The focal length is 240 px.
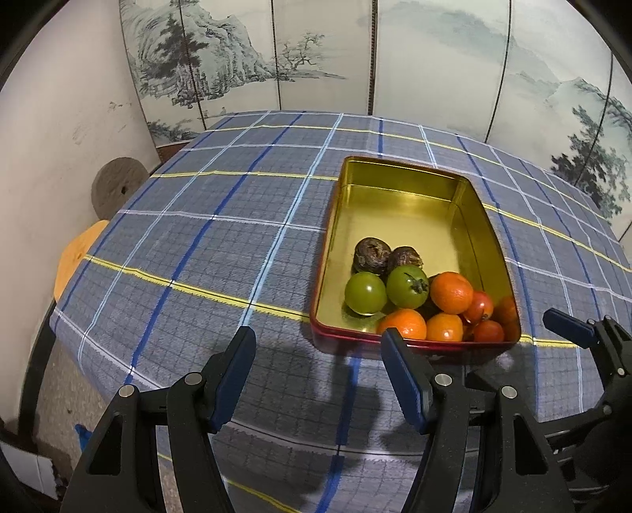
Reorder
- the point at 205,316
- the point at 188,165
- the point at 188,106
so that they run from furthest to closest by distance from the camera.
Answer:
the point at 188,106 > the point at 188,165 > the point at 205,316

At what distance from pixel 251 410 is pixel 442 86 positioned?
103.1cm

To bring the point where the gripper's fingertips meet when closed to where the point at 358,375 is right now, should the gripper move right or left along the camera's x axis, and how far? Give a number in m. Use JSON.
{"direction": "right", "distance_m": 0.034}

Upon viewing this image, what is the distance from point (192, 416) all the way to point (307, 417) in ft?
0.43

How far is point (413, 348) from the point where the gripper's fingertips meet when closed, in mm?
74

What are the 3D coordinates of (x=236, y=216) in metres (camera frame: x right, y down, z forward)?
(-0.104, -0.066, 0.300)

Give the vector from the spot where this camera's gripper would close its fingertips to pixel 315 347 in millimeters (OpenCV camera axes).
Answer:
(0, 32, 63)

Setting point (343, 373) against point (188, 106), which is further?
point (188, 106)

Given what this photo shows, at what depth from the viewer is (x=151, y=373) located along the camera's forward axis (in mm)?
176

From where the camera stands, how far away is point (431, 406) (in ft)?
0.21

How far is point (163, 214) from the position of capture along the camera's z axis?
314mm

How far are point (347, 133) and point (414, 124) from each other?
216 mm

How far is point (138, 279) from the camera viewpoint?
24.1 cm

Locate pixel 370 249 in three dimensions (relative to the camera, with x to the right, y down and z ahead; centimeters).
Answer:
(5.1, -1.6, 22.4)

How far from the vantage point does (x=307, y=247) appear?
0.26 metres

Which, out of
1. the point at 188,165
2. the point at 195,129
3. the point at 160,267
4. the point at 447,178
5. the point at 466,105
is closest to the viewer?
the point at 160,267

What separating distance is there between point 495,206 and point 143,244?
0.54 meters

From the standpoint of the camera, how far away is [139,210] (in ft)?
1.07

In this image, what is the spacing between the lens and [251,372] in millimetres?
183

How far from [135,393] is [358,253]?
0.21 metres

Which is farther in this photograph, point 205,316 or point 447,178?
point 447,178

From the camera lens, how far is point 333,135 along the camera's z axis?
44.6cm

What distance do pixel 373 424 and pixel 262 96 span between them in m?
1.31

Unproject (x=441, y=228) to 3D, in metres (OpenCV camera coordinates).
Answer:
(0.158, -0.049, 0.277)

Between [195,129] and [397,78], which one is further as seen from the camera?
[195,129]

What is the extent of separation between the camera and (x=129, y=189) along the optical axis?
3.742 feet

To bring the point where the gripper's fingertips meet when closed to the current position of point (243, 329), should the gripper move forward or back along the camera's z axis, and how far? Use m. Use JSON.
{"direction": "back", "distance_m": 0.024}
